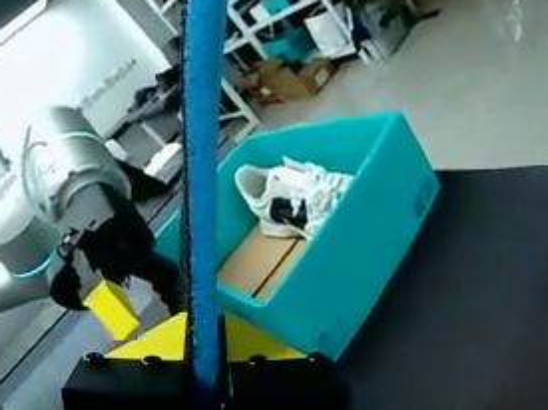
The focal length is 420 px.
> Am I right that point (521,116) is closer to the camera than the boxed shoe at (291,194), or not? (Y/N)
N
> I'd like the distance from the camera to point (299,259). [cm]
about 41.1 cm
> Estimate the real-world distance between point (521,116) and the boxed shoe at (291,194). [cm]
about 155.7 cm
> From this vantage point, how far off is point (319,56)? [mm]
about 3579 mm
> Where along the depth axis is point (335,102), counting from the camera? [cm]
about 309.8 cm
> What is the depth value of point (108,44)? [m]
about 4.189 m
